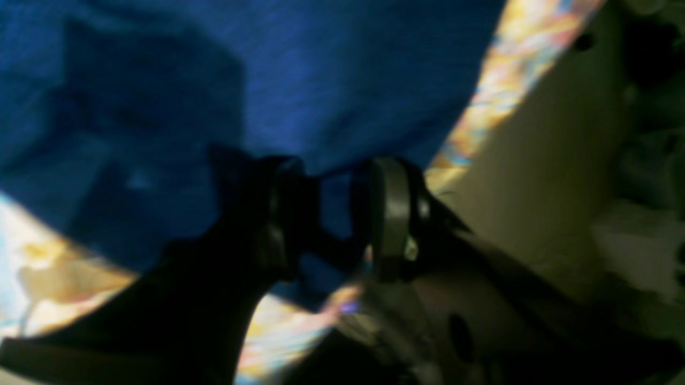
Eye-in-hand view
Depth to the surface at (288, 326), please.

Close to 15.5cm.

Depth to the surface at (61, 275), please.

Close to 11.5cm.

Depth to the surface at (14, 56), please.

Close to 8.8cm.

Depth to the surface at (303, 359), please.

Close to 16.0cm.

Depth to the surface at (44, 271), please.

Close to 11.3cm.

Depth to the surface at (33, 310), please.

Close to 11.3cm.

